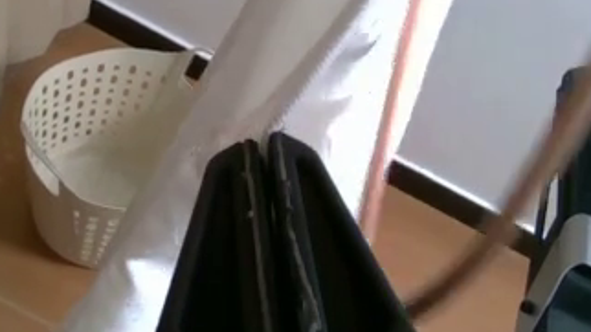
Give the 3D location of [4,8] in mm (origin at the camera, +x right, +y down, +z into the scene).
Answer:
(-599, -326, 1166)

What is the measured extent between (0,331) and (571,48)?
1346mm

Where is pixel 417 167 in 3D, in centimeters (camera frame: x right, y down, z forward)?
(33.1, 0.6, 173.2)

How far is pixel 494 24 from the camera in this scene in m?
1.396

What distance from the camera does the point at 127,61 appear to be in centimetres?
125.2

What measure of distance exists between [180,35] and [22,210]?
2.191ft

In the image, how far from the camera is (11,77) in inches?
56.87

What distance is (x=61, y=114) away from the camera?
1.241 metres

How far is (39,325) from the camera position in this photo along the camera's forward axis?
3.747 ft

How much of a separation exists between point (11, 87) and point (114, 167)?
353 millimetres

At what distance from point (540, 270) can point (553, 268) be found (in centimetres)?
1.8

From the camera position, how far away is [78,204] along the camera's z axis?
101.6cm

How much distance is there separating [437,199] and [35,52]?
3.870 feet

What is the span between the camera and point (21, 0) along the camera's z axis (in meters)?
1.254

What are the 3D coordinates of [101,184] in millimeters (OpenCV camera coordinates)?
(-464, 43, 1373)

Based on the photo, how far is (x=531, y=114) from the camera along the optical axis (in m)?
1.530

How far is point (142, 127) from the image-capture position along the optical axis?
1386mm

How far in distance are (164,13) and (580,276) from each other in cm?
137.8
